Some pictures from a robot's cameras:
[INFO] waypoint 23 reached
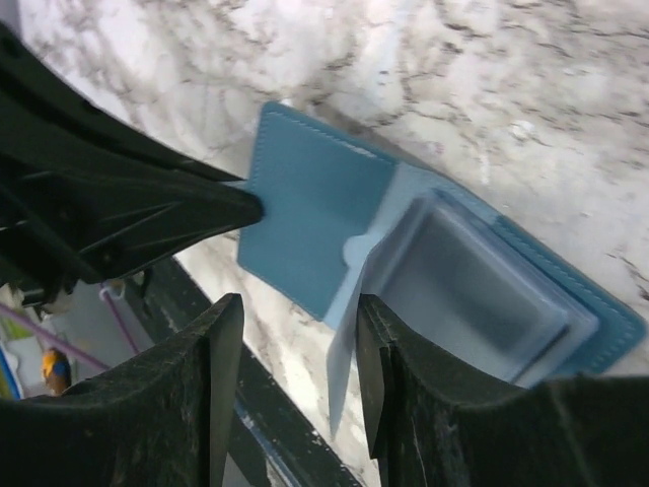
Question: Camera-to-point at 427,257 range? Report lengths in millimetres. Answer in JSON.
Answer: {"result_mm": 176}

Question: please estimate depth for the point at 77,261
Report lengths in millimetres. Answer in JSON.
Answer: {"result_mm": 187}

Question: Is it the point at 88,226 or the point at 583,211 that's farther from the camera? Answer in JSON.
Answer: {"result": "point at 88,226"}

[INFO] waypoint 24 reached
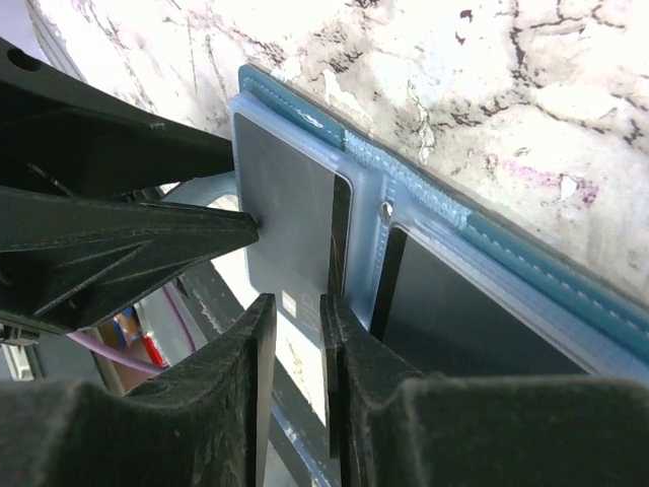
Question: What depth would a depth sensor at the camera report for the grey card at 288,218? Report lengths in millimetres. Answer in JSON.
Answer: {"result_mm": 148}

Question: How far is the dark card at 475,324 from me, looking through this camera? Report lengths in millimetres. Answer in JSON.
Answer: {"result_mm": 97}

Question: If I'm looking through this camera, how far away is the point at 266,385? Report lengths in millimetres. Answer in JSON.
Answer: {"result_mm": 110}

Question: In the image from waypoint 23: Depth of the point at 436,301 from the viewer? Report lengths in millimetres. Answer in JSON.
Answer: {"result_mm": 178}

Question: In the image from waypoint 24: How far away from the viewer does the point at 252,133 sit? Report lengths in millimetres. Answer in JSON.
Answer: {"result_mm": 142}

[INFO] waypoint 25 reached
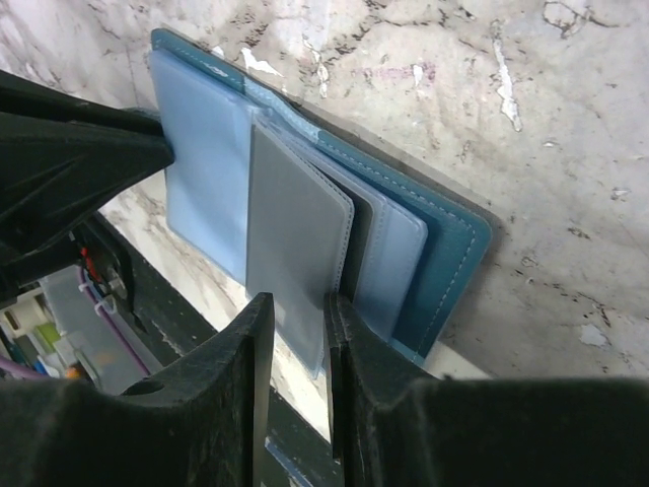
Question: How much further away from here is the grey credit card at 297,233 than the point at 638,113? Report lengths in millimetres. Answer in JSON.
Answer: {"result_mm": 74}

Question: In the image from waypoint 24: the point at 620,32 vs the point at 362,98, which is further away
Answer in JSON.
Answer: {"result": "point at 362,98"}

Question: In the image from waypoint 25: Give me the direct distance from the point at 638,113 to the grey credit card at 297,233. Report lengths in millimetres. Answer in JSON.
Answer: {"result_mm": 103}

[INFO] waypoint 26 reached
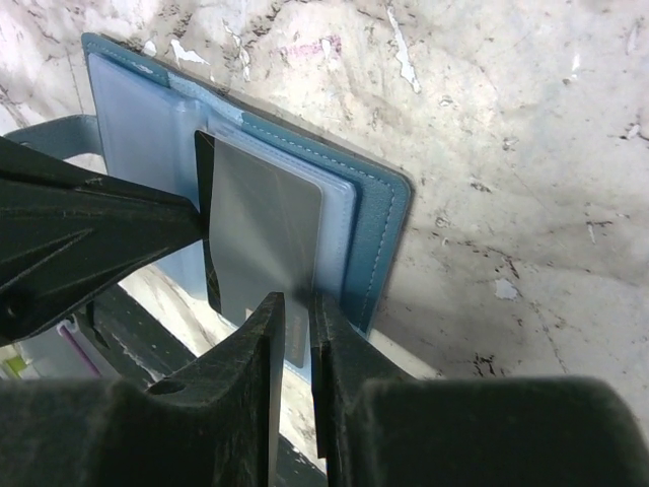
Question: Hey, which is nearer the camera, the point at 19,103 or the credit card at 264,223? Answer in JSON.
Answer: {"result": "credit card at 264,223"}

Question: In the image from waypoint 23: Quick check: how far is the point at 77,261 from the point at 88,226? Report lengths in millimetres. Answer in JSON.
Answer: {"result_mm": 16}

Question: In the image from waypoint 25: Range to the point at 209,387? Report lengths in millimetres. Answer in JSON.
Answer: {"result_mm": 70}

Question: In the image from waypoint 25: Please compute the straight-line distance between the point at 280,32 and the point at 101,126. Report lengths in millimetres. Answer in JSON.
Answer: {"result_mm": 95}

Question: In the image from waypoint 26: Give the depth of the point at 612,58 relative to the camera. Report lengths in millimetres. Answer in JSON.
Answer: {"result_mm": 78}

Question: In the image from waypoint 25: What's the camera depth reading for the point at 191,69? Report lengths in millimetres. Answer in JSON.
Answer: {"result_mm": 169}

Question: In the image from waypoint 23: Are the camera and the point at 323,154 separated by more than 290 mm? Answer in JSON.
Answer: {"result": false}

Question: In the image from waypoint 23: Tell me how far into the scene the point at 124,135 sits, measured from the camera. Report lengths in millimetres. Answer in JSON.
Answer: {"result_mm": 183}

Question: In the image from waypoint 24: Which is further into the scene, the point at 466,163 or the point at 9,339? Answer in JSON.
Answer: {"result": "point at 9,339"}

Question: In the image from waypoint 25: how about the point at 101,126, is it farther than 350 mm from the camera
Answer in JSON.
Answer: {"result": false}

